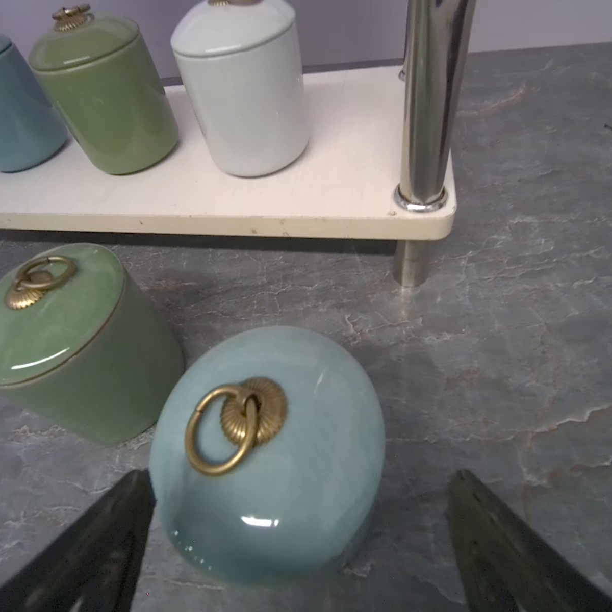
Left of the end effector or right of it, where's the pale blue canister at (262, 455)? Left
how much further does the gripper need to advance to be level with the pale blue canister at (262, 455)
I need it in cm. Around 0.8 cm
